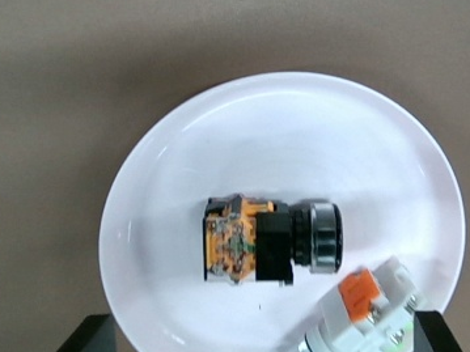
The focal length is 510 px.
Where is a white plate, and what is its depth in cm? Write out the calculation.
Position in the image: (269, 128)
Edges: (100, 240), (465, 240)
Span in the image = 465 - 100 = 365 px
Actual span ~ 18.9 cm
Distance = focal length * actual span / span in the image = 510 * 18.9 / 365 = 26.4 cm
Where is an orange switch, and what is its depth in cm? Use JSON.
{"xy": [269, 241], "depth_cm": 24.5}
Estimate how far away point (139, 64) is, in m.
0.245
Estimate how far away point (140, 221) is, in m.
0.256
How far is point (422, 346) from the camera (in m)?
0.136
